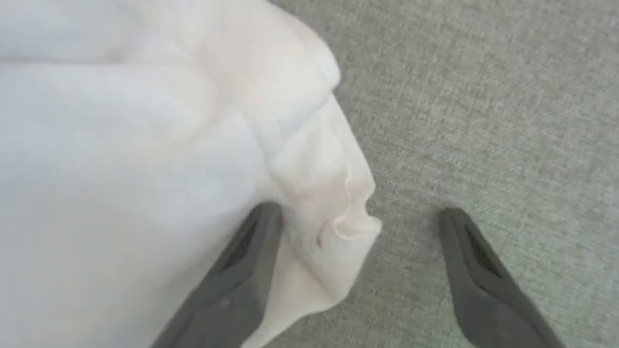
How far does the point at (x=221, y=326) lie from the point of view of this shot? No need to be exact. 3 inches
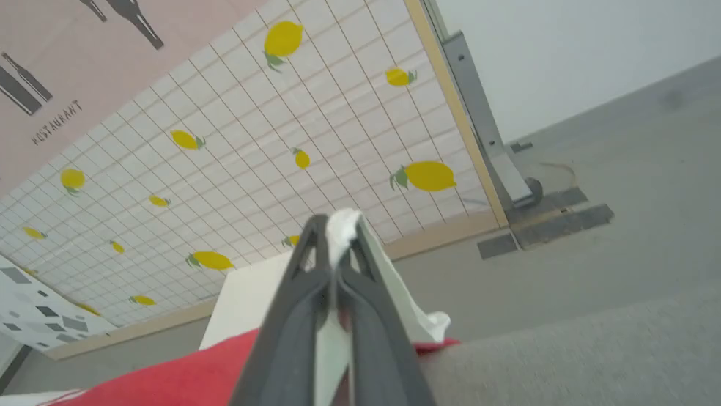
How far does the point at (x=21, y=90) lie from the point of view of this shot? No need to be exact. 24 inches
